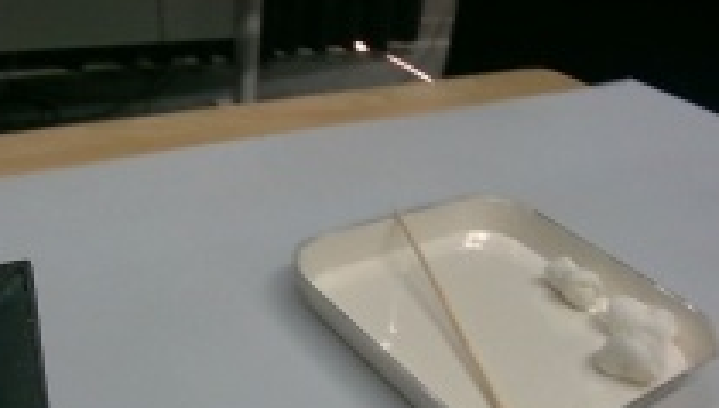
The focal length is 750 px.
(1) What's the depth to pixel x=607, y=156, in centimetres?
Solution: Estimated at 53 cm.
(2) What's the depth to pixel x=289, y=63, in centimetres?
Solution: Estimated at 252 cm.
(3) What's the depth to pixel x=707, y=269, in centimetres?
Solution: Estimated at 41 cm.
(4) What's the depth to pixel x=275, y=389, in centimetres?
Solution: Estimated at 28 cm.
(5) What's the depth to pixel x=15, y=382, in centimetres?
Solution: Estimated at 8 cm.
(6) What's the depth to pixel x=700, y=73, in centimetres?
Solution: Estimated at 110 cm.
